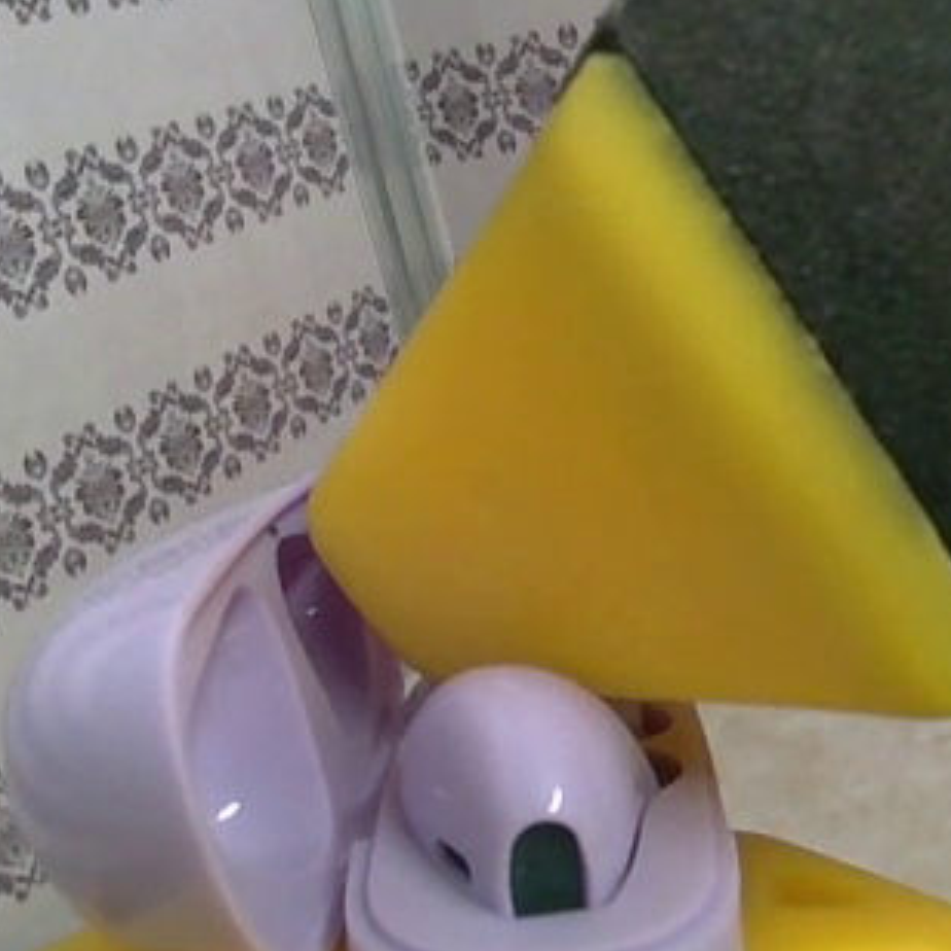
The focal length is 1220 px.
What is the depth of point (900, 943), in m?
0.073
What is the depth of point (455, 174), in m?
0.807
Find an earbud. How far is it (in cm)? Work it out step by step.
Position in the image: (526, 779)
Endpoints: (399, 748), (637, 834)
Span in the image = √((637 − 399)² + (834 − 748)²) = 253 px
True span ≈ 1.4 cm
Depth = focal length × true span ÷ span in the image = 1220 × 1.4 ÷ 253 = 6.8 cm
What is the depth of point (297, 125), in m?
0.765
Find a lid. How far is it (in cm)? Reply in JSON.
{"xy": [202, 717], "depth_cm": 6.5}
